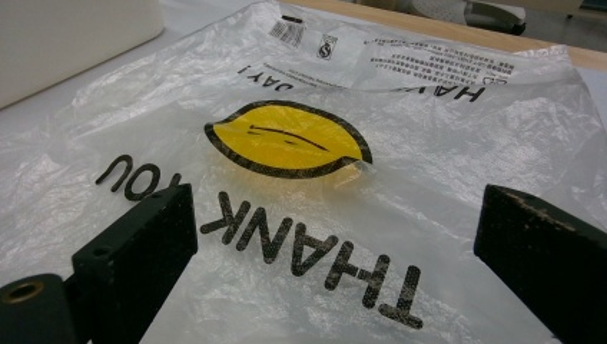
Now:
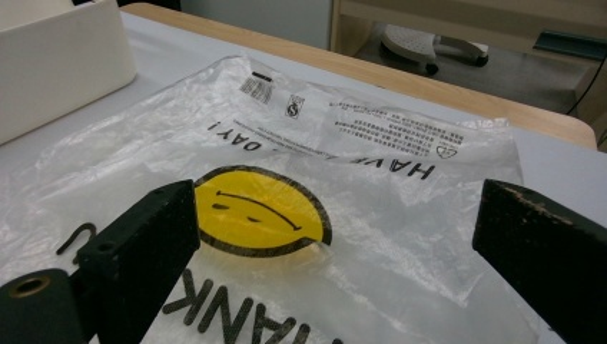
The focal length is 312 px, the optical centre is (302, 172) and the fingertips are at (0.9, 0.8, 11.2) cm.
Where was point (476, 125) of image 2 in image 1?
[528, 54]
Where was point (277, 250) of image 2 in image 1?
[316, 170]
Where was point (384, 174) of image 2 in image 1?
[427, 99]
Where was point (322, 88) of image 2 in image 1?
[356, 26]
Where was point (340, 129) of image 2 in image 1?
[376, 65]
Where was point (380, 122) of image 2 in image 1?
[419, 55]
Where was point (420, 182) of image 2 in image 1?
[468, 104]
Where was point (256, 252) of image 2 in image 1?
[294, 174]
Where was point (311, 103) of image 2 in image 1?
[344, 42]
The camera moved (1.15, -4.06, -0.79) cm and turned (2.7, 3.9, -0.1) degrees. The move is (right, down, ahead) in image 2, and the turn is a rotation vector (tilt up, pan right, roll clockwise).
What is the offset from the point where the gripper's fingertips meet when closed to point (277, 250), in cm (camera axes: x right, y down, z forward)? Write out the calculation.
Match in image 1: (316, 170)
Lens distortion: small
Corrected for the turn = (316, 170) rotated by (-2.7, -3.9, 0.1) degrees = (295, 185)
Shift in y = 185 - 250 = -65 px
Pixels from centre = 185 - 172 = 13 px
Depth = (focal length × move down - pixels from centre × move ahead) / shift = (312 × (-4.06) - 13 × (-0.79)) / (-65) = (-1266.72 - (-10.27)) / (-65) = -1256.45 / (-65) = 19.3 cm
Right of the camera = (x - centre x) × depth / focal length = (277 - 302) × 19.3 / 312 = -1.5 cm
Down from the camera = (y - centre y) × depth / focal length = (250 - 172) × 19.3 / 312 = 4.8 cm
From the fingertips = (right, down, depth) - fingertips = (-1.5, 4.8, 19.3) - (0.9, 0.8, 11.2) = (-2.4, 4.0, 8.1) cm
Would closing now pinch that exact spot? no
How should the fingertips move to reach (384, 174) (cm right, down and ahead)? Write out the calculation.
Match in image 1: (427, 99)
Lens distortion: small
Corrected for the turn = (427, 99) rotated by (-2.7, -3.9, 0.1) degrees = (402, 116)
Shift in y = 116 - 174 = -58 px
Pixels from centre = 116 - 172 = -56 px
Depth = (focal length × move down - pixels from centre × move ahead) / shift = (312 × (-4.06) - (-56) × (-0.79)) / (-58) = (-1266.72 - 44.24) / (-58) = -1310.96 / (-58) = 22.6 cm
Right of the camera = (x - centre x) × depth / focal length = (384 - 302) × 22.6 / 312 = 5.9 cm
Down from the camera = (y - centre y) × depth / focal length = (174 - 172) × 22.6 / 312 = 0.1 cm
From the fingertips = (right, down, depth) - fingertips = (5.9, 0.1, 22.6) - (0.9, 0.8, 11.2) = (5.0, -0.7, 11.4) cm
Would closing now pinch that exact spot? no
